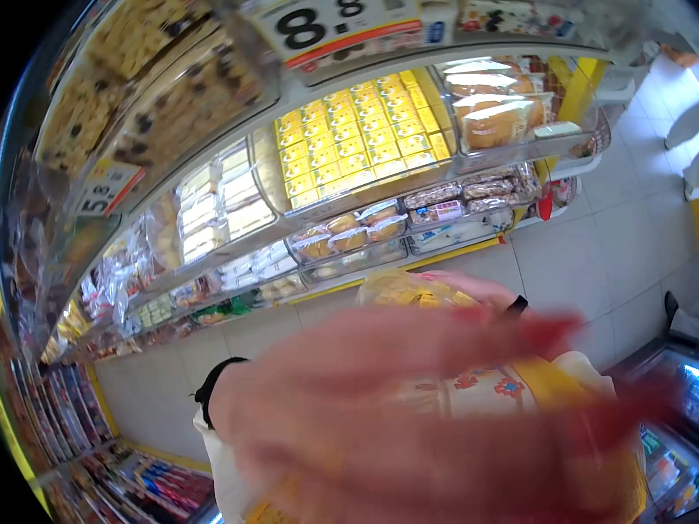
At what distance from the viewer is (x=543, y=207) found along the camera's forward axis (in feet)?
2.024

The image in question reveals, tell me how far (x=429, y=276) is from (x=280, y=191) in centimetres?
26.1

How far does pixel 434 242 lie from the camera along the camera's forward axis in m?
0.770

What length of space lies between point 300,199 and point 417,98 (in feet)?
0.709

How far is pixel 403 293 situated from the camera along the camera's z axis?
373mm

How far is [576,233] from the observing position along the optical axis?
1.061 metres

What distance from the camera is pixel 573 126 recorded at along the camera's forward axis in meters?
0.258

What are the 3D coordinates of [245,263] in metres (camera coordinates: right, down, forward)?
(-0.256, 0.002, 0.623)

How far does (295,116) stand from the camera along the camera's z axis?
0.375m

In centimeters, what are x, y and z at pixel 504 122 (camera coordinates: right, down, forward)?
(16.8, -16.1, 23.6)

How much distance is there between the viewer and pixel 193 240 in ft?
1.316

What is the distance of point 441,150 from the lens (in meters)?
0.308

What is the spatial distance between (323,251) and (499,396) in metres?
0.437

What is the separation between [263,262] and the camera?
606 mm

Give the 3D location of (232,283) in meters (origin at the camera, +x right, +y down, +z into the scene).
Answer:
(-0.295, 0.050, 0.628)
